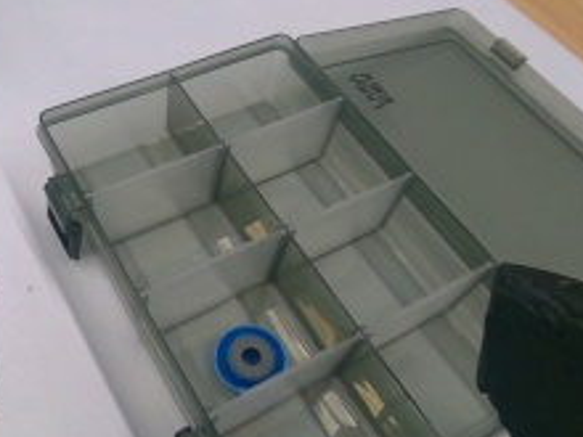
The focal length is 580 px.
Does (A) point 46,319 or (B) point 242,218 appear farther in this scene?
(B) point 242,218

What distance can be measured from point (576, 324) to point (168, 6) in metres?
0.330

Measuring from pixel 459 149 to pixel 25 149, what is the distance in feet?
0.736

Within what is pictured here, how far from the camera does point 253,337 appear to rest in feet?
0.764

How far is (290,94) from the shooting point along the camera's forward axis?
12.41 inches

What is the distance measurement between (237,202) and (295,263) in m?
0.044

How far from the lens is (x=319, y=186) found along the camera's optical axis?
0.296 metres

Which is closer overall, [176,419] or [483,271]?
[176,419]

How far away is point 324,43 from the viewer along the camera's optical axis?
1.029 ft

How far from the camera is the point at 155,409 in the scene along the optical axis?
215 mm

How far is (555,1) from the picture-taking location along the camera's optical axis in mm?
458

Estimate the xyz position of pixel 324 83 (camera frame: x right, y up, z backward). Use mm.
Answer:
(14, 63, -282)

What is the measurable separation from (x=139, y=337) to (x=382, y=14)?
0.877 feet

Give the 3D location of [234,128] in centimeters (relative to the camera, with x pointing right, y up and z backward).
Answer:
(-3.1, 4.7, -30.6)

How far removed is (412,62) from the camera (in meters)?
0.346

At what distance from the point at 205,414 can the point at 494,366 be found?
0.108 meters

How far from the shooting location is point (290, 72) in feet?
0.988

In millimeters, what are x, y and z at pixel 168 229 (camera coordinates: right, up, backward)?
(-57, -5, -262)

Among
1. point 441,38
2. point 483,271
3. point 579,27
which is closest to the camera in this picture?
point 483,271

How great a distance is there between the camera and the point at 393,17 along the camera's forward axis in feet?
1.285

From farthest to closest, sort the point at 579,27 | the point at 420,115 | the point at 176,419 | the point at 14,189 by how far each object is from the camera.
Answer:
the point at 579,27, the point at 420,115, the point at 14,189, the point at 176,419

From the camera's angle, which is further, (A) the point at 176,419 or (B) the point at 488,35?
(B) the point at 488,35

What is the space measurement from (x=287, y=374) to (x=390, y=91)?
18.7 centimetres
